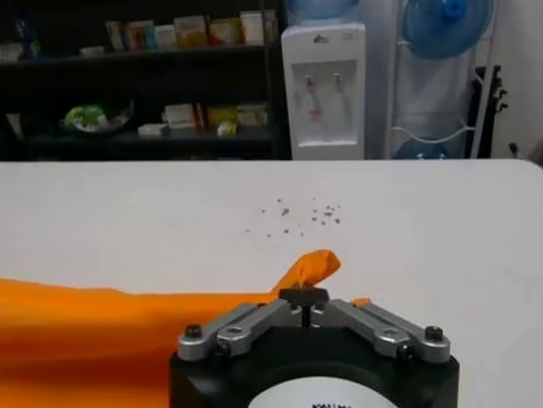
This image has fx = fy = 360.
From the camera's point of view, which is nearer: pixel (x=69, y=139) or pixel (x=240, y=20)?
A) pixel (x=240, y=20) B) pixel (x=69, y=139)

A

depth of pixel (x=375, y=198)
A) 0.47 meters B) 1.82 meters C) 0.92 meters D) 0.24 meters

A

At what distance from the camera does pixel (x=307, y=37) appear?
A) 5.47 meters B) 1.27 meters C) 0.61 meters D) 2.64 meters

B

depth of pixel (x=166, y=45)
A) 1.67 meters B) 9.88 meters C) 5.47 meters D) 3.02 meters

A

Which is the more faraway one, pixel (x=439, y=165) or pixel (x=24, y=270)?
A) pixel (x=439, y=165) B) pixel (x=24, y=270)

A

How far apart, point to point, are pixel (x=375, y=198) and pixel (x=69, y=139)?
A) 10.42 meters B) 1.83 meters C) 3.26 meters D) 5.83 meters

B

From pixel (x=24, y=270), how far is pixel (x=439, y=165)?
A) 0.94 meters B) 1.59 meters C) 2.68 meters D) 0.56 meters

D

